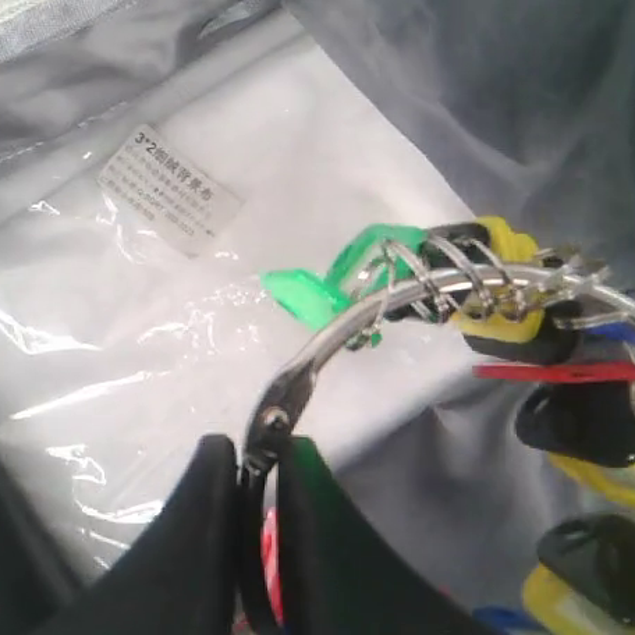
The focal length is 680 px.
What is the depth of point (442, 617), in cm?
6.8
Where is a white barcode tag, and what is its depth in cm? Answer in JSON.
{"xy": [148, 177], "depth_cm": 27.0}
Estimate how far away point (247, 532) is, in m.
0.094
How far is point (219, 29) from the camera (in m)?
0.244
